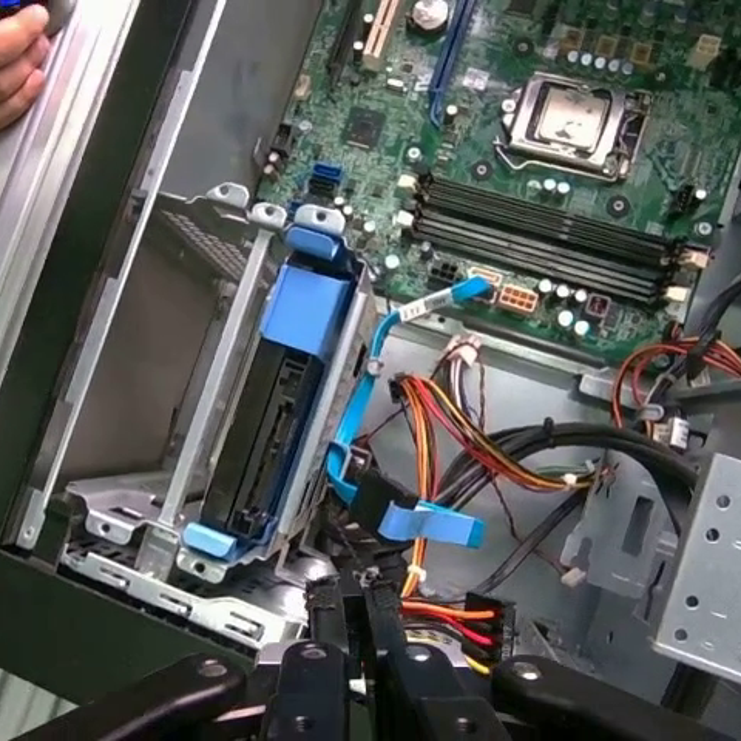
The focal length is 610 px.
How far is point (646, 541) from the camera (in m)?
0.271
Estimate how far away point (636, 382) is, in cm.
30.6
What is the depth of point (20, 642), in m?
0.195
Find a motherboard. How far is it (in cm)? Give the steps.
Location: (545, 147)
Endpoints: (305, 64), (732, 197)
Size in the image = √((732 - 305)² + (197 - 64)²) = 447 px
True size ≈ 24.9 cm
Depth = focal length · true size / size in the image = 610 · 24.9 / 447 = 34.0 cm
